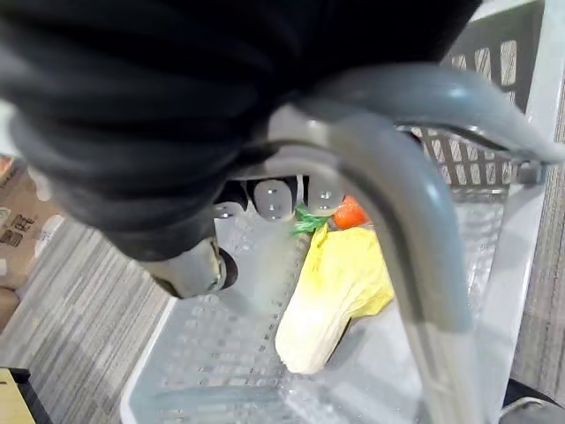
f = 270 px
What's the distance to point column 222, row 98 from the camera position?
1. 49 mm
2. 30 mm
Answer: 1. 49 mm
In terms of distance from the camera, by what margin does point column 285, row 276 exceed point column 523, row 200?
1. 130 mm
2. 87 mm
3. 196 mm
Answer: 3. 196 mm
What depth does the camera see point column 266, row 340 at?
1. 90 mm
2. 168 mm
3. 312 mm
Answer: 3. 312 mm
